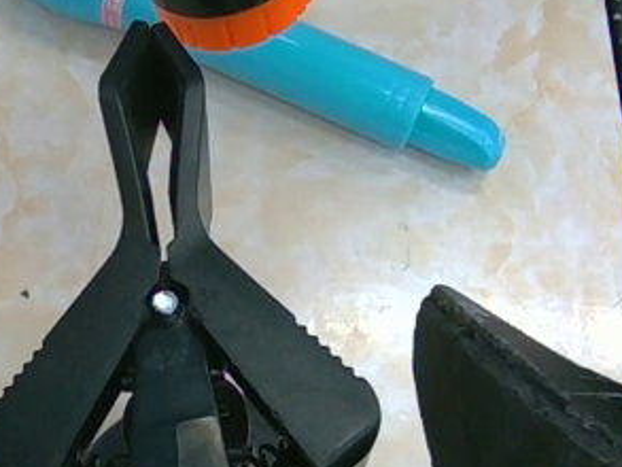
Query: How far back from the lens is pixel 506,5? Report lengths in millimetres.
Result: Roughly 431 millimetres
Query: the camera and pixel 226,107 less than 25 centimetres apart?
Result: Nope
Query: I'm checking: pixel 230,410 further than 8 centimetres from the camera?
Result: Yep
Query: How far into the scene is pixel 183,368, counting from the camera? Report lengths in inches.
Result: Roughly 4.7 inches
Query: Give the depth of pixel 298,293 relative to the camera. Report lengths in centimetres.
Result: Roughly 36.5 centimetres
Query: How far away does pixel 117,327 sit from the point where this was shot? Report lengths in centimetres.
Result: Roughly 12.0 centimetres
